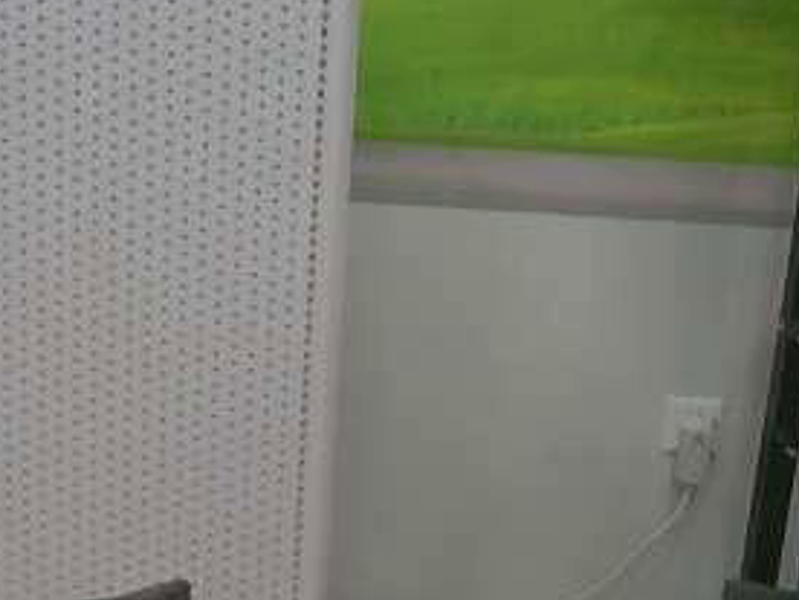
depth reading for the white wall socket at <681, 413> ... 168 cm
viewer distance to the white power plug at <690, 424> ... 168 cm
